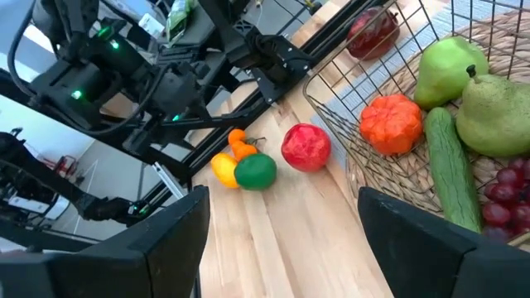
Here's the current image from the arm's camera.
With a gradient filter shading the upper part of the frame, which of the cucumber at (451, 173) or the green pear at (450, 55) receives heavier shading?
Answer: the green pear
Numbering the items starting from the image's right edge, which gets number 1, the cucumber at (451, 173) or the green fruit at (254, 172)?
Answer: the cucumber
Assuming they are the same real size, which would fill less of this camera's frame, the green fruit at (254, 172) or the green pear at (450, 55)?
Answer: the green fruit
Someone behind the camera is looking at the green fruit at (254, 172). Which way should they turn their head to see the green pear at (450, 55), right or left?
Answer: right
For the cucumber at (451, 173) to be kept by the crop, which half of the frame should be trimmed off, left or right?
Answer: left
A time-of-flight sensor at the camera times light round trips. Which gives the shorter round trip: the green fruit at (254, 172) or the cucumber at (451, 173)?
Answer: the cucumber
